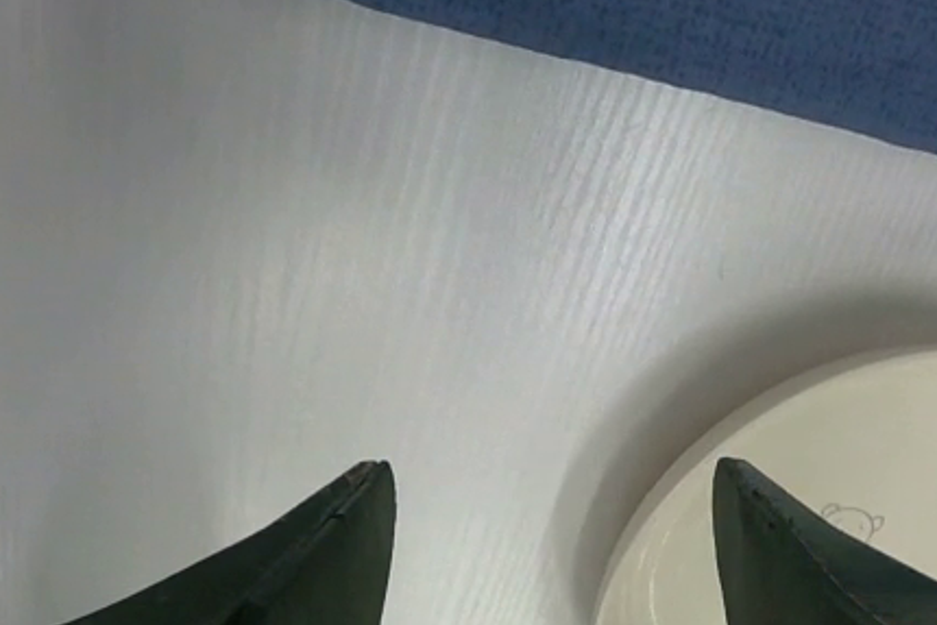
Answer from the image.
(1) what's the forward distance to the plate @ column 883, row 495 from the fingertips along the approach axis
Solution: Roughly 3.4 in.
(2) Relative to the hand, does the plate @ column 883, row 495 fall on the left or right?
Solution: Going by the photo, right.
